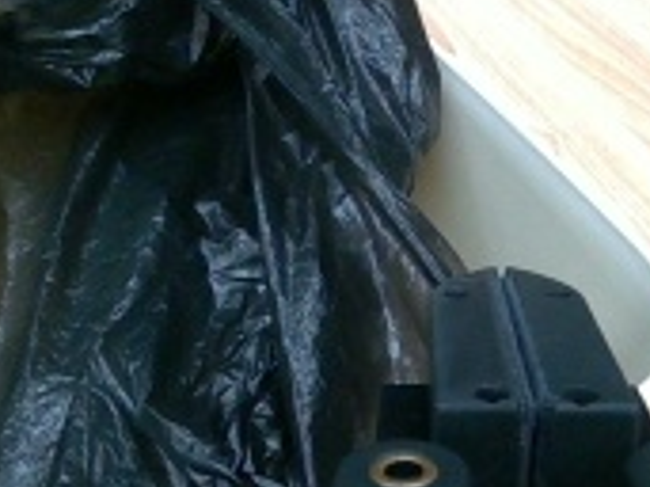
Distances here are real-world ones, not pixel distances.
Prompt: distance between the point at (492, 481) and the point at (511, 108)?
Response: 36.1 centimeters.

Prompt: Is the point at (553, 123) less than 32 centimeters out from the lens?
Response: No.

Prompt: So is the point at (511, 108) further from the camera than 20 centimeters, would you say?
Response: Yes.

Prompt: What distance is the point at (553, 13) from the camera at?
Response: 47.4 centimeters.

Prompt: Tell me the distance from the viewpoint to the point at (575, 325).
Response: 9.4 centimeters.

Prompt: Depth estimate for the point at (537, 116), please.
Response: 41.5 centimeters.

